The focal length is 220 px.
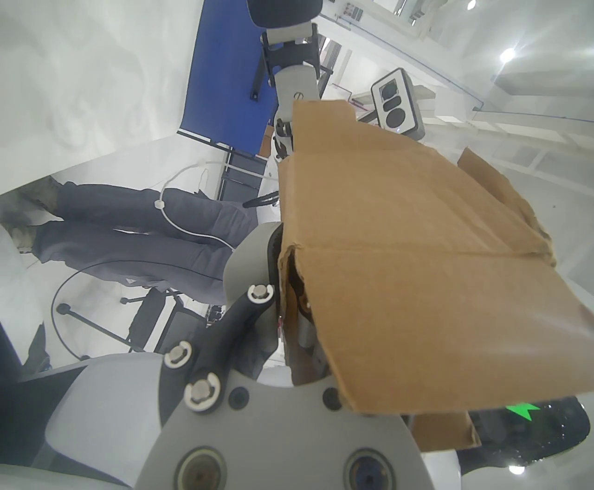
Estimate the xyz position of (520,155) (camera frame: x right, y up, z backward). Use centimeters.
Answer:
(490.1, 188.9, -429.8)

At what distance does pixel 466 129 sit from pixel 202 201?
715.3 cm

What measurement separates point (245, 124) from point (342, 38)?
584.6 centimetres

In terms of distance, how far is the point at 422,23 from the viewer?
14.389 feet

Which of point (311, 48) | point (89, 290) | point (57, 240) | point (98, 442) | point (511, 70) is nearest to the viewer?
point (311, 48)

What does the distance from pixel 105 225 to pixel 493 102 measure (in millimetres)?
7592

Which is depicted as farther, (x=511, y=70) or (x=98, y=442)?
(x=511, y=70)

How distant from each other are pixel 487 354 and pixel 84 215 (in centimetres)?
116.7

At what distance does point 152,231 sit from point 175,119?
528mm

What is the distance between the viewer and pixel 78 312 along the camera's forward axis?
1350 millimetres

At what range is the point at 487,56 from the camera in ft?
13.440

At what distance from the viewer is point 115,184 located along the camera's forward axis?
4.506ft

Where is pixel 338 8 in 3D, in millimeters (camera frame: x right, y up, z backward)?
(996, 4768, -4141)

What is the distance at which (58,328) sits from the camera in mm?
1181

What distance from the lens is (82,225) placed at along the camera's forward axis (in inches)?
31.75

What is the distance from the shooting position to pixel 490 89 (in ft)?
15.536

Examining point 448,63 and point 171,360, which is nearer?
point 171,360

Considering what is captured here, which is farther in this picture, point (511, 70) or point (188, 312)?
point (511, 70)

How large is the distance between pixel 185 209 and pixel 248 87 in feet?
1.633

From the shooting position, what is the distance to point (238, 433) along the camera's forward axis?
52mm

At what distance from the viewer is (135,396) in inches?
12.19

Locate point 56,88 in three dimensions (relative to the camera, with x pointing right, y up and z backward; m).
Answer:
(-0.225, 0.152, -0.191)

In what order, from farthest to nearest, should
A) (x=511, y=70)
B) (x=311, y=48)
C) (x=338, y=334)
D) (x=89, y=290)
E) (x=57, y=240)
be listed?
(x=511, y=70) > (x=89, y=290) > (x=57, y=240) > (x=311, y=48) > (x=338, y=334)
